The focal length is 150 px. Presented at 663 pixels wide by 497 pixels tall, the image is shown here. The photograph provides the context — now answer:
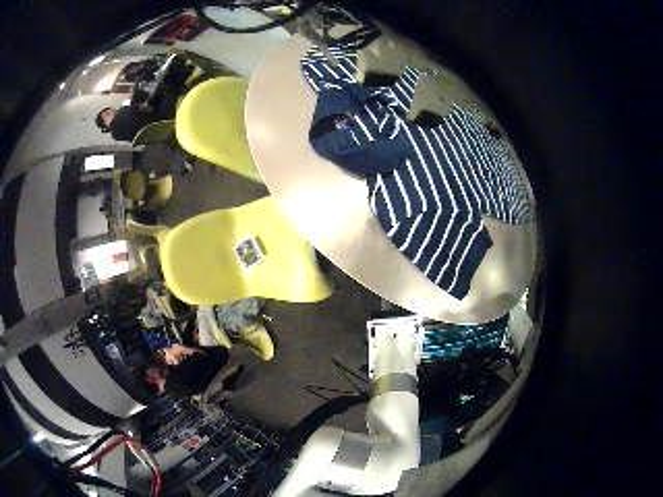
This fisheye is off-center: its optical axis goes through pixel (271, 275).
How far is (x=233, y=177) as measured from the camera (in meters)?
1.324

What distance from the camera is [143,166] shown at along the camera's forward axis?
265.0 centimetres

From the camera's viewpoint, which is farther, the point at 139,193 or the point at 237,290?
the point at 139,193

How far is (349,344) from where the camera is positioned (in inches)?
43.35

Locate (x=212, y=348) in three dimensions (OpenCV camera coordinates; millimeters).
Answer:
(-451, 584, 1119)

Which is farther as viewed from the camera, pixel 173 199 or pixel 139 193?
pixel 173 199

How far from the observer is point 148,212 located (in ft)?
8.490

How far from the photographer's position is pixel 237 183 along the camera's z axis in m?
1.319

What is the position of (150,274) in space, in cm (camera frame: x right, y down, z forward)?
(-224.9, -2.1, 249.1)

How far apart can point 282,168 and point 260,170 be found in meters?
0.058

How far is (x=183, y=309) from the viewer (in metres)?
2.172

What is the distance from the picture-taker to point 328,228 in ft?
0.867

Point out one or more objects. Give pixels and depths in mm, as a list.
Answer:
- round table (311, 177): 251 mm

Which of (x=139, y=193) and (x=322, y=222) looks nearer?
(x=322, y=222)

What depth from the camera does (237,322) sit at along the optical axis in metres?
1.210

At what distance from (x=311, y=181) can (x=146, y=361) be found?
22.139 feet

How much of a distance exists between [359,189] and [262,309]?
1402 millimetres

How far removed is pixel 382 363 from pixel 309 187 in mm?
367
